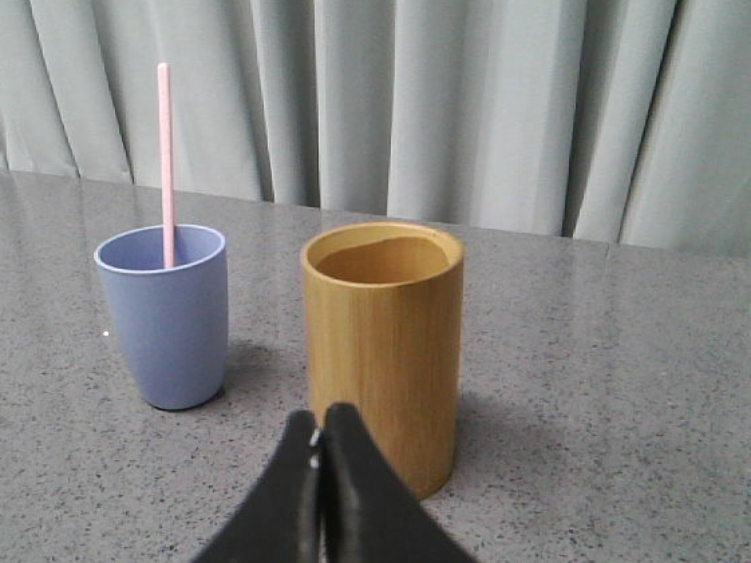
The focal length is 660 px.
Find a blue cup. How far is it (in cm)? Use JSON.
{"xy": [169, 312], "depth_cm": 38.3}
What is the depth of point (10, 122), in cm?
94.4
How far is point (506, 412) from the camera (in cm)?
41.2
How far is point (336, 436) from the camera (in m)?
0.099
